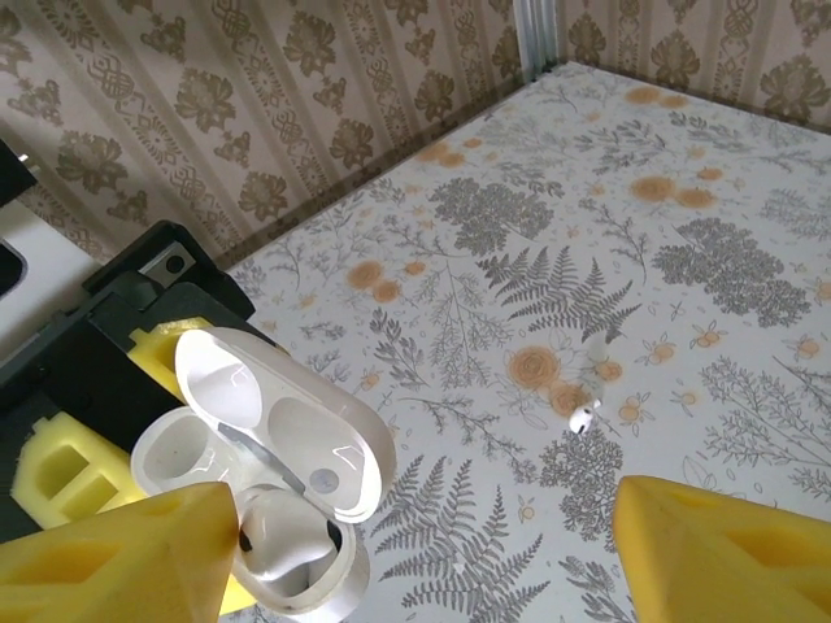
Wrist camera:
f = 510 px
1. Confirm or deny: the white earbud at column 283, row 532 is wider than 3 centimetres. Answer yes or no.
No.
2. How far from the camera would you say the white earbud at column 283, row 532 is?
Somewhere near 9.6 centimetres.
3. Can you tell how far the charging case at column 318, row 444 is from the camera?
9.7 centimetres.
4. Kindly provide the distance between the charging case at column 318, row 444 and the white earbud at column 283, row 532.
It comes to 1.8 centimetres.
